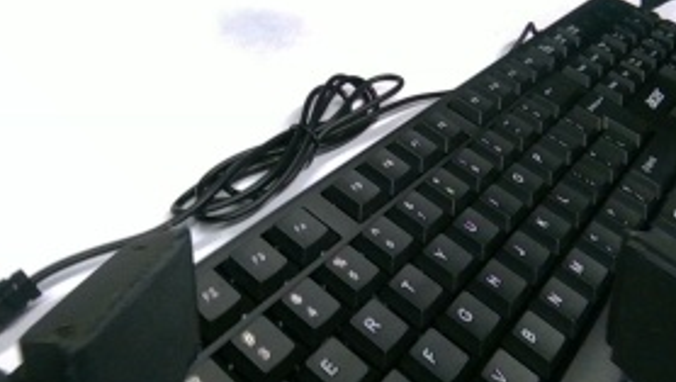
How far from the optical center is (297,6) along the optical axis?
332mm

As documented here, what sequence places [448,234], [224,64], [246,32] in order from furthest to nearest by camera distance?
[246,32]
[224,64]
[448,234]

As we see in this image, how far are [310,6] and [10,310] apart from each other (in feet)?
0.804

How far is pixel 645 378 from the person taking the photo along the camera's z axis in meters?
0.083

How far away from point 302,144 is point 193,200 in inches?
1.96

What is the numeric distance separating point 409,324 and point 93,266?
10.8cm

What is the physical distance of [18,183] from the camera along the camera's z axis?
20.1 centimetres

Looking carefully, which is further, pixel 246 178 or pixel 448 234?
pixel 246 178

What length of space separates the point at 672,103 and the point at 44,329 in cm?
31.1

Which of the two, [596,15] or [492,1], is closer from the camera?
[596,15]

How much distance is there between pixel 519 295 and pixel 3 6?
296mm

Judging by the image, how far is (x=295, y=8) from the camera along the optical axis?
1.081 feet

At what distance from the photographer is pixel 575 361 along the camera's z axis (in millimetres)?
154

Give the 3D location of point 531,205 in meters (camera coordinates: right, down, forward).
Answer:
(0.076, 0.006, 0.203)

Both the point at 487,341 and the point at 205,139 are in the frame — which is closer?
the point at 487,341

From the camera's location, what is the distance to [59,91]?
0.244 meters

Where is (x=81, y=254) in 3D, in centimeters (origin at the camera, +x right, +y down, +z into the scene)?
(-8.3, 2.1, 17.1)

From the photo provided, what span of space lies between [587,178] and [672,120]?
0.089 m

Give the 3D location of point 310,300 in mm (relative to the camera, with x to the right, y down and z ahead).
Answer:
(-8, 33, 155)

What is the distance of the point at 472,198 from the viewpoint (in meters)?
0.202

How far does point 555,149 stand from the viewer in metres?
0.227

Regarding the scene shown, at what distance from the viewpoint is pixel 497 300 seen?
16.6 cm

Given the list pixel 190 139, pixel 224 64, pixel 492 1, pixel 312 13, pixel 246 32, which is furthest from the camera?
pixel 492 1
